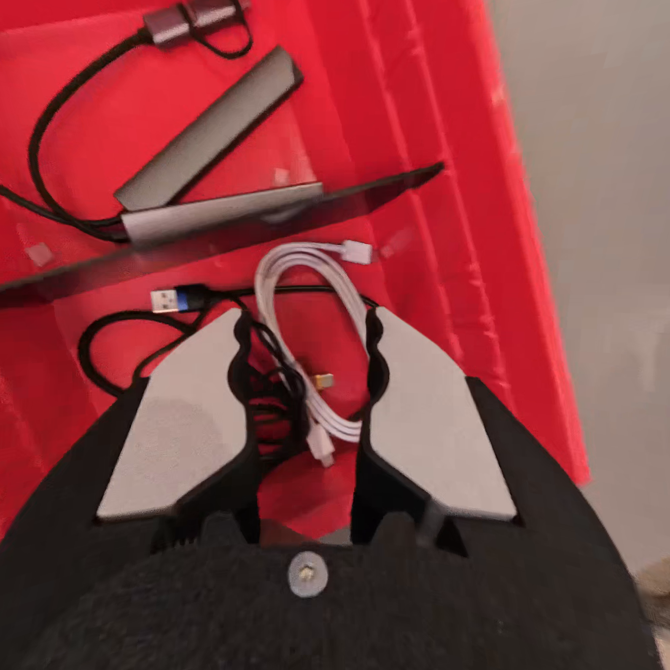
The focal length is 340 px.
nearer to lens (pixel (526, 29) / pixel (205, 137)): pixel (205, 137)
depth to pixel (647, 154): 27.1cm
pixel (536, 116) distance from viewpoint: 24.4cm
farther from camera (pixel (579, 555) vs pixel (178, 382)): pixel (178, 382)
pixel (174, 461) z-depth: 6.7cm
